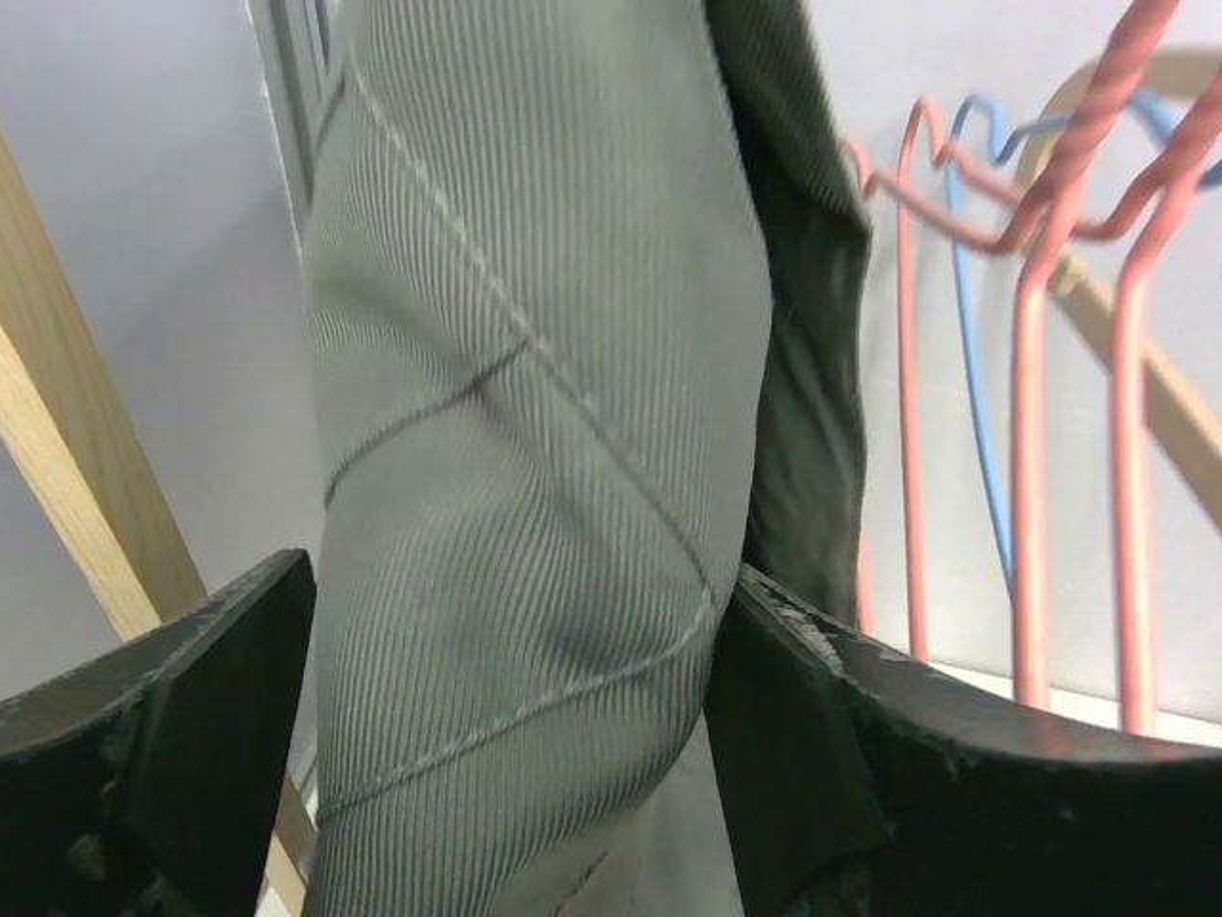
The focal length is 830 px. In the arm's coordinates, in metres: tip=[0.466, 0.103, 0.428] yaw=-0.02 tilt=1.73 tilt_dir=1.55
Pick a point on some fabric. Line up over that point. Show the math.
Fabric: pixel (562, 373)
Going straight down, the gripper lands at: (500, 564)
Offset right in the image ≈ 0.009 m
Offset up in the image ≈ -0.019 m (as if seen from straight overhead; perspective puts the point's pixel above the landing spot)
Image right, in the arm's axes = (cos(yaw), sin(yaw)) = (cos(-0.02), sin(-0.02)) = (1.000, -0.020)
Image up, in the arm's axes = (-sin(yaw), cos(yaw)) = (0.020, 1.000)
Move = offset right · image right + offset up · image up = 0.009 · (1.000, -0.020) + (-0.019) · (0.020, 1.000) = (0.009, -0.019) m
Goal = tip + move = (0.466, 0.103) + (0.009, -0.019) = (0.475, 0.084) m
Length of the move = √(0.009² + (-0.019)²) = 0.021 m
Lined up to begin with (within 0.02 m)? 0.021 ≥ 0.02, so no
